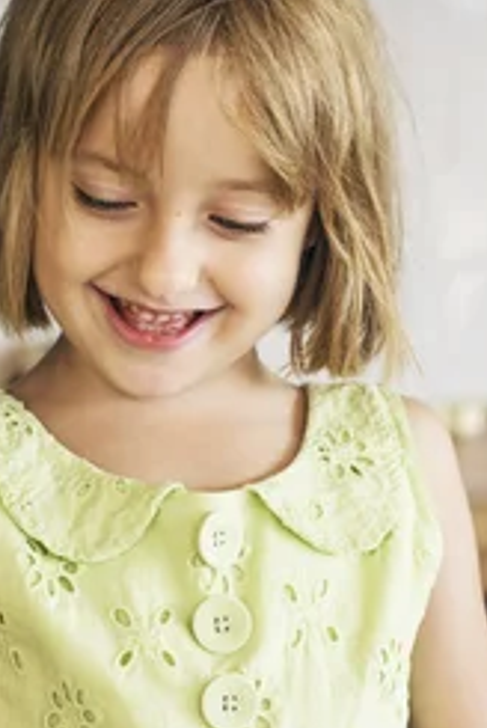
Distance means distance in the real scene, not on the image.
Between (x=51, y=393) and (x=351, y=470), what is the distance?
209 millimetres

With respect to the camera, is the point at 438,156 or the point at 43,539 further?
the point at 438,156

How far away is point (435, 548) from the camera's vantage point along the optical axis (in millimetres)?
1665

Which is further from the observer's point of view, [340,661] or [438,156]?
[438,156]

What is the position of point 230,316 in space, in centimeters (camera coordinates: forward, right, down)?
(157, -1, -3)

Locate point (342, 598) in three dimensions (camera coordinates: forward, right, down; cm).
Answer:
(163, 6, 15)

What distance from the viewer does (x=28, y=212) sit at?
1606 millimetres

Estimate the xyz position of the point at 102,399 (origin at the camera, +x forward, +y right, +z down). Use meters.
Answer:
(1.70, -0.09, 0.02)

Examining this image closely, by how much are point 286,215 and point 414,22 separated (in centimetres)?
204

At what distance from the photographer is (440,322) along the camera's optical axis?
3617 millimetres

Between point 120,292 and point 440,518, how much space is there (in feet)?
0.98

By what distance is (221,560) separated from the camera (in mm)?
1610

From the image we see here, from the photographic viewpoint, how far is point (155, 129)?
1.51 meters

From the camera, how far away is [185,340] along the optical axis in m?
1.56

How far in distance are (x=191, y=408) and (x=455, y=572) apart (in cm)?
21

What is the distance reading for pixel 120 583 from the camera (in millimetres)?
1601

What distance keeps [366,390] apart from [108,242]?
304 millimetres

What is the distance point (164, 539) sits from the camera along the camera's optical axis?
1.61 meters

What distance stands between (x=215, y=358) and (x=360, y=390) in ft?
0.64

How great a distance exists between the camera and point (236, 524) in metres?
1.62

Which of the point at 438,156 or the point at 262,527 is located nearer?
the point at 262,527
